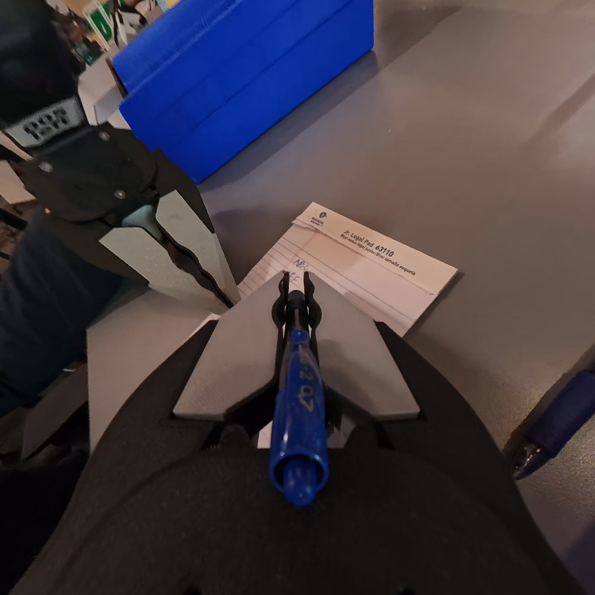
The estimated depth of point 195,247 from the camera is 7.1 inches.
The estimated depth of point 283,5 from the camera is 8.8 inches.
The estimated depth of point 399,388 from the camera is 2.8 inches.
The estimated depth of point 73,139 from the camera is 6.4 inches.
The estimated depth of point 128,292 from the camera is 10.9 inches.
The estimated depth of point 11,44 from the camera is 3.8 inches.
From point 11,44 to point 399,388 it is 7.3 inches.
